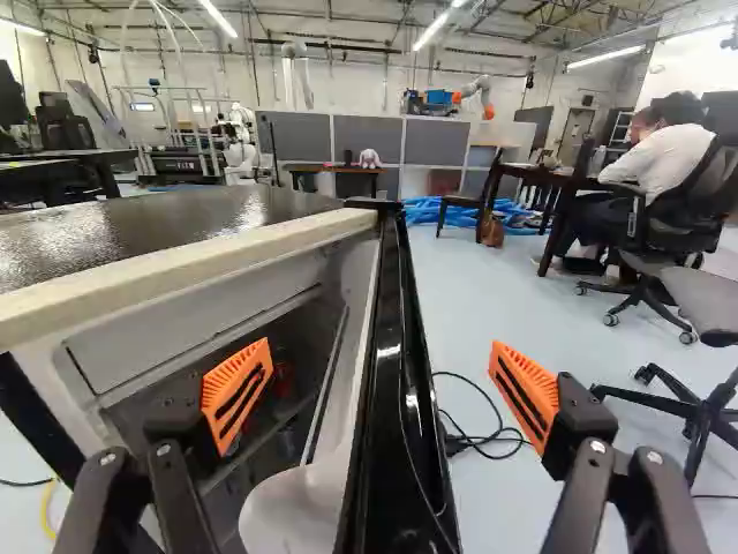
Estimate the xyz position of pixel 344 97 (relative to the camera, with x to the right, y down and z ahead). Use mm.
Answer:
(-873, -4689, 6708)

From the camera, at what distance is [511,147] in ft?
12.15

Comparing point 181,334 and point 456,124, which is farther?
point 456,124

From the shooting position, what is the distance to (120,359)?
0.946 ft

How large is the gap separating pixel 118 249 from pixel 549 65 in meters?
9.16

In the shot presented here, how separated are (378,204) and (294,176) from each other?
2.92 m

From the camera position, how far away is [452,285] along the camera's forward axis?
6.749 feet

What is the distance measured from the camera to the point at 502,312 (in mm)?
1743

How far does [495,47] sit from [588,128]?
2.96 metres

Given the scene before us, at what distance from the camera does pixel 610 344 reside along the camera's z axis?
1493 mm

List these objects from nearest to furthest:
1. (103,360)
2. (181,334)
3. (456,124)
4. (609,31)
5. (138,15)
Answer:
(103,360) < (181,334) < (456,124) < (138,15) < (609,31)

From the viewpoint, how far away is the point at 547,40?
625.4 cm

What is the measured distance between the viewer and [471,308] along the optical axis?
1.77 m

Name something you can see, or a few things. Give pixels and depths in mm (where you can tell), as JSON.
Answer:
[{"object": "ajar fridge door", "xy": [405, 443]}, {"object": "reddish drink", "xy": [285, 375], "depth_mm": 608}]

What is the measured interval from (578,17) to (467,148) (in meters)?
5.54

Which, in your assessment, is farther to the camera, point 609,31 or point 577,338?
point 609,31

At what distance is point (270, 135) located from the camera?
117.51 inches

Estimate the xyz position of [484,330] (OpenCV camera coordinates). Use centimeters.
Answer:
(59.7, 23.9, 156.7)
